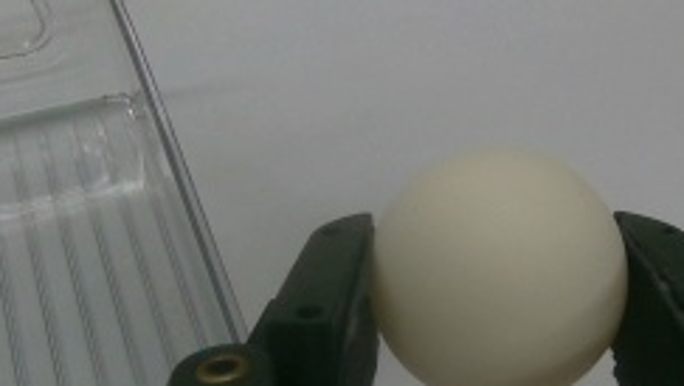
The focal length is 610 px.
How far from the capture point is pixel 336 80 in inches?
10.79

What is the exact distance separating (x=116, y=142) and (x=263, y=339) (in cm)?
19.3

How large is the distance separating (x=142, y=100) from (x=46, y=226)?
0.065 meters

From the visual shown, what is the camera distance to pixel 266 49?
0.930ft

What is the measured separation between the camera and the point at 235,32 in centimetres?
28.9

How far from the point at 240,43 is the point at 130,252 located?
4.37 inches

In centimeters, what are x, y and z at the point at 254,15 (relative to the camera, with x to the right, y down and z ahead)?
(-3.9, -8.2, 29.6)

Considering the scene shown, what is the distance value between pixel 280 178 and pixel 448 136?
7.3 centimetres

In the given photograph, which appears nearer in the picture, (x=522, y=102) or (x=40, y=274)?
(x=40, y=274)

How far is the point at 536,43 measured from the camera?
296 millimetres

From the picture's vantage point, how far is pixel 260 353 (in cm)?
7.3

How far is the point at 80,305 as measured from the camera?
209 millimetres

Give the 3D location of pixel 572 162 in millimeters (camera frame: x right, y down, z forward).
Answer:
(99, -14, 252)

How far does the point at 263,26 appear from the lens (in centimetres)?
29.2

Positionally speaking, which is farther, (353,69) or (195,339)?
(353,69)

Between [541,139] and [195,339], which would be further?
[541,139]

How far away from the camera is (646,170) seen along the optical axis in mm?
250
